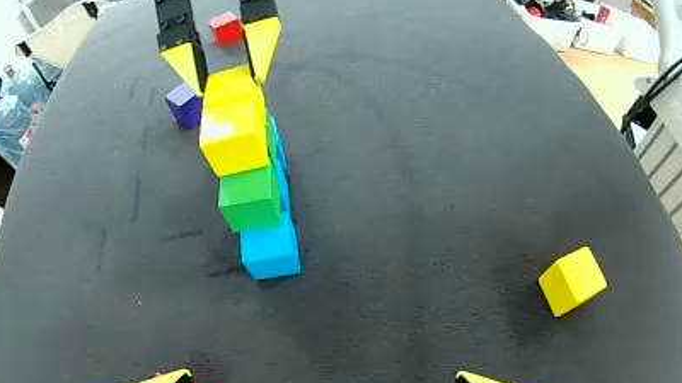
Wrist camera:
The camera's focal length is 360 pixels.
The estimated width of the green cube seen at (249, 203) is 3.3 cm.
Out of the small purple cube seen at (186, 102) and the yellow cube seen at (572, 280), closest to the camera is the yellow cube.
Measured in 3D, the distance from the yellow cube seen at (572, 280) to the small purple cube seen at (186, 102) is 32.2 cm.
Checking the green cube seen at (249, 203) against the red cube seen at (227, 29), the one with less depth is the green cube.
